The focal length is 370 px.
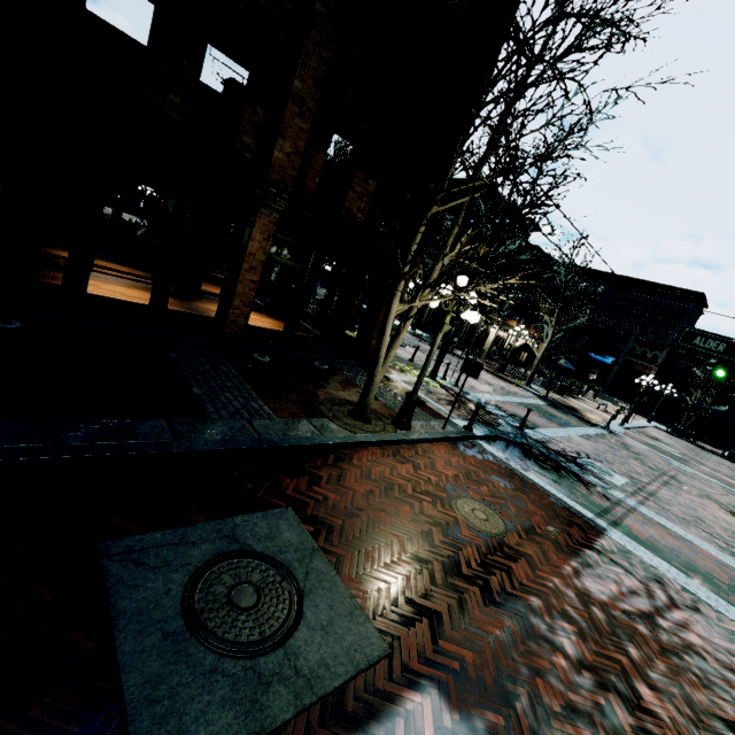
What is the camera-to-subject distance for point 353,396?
9.56 metres

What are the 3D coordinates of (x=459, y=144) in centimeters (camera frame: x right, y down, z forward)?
(156, -377, 620)

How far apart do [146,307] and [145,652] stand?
287 inches

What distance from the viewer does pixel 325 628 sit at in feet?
11.1

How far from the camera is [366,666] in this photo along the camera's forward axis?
3.21m

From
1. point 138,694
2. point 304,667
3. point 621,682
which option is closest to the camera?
point 138,694

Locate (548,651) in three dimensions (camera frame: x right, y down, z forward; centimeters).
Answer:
(202, 318, 411)

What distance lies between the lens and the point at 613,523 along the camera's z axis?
8.25 m

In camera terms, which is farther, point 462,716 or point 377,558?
point 377,558

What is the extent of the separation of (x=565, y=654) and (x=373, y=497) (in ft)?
9.59

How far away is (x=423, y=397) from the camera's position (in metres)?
12.1

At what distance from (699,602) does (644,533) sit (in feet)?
6.82

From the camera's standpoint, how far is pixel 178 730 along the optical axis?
237 centimetres

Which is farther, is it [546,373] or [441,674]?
[546,373]

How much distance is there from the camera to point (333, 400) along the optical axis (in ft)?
28.6

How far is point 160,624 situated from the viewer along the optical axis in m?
2.93

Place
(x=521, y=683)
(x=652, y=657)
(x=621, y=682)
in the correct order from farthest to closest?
(x=652, y=657)
(x=621, y=682)
(x=521, y=683)

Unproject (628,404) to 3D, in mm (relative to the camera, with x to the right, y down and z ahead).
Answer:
(25505, 3644, 35875)

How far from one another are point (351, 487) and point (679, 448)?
2808 centimetres

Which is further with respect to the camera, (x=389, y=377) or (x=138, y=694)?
(x=389, y=377)

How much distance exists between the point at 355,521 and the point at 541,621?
8.41 ft

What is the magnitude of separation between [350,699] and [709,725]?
414cm

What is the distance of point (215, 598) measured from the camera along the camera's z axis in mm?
3283
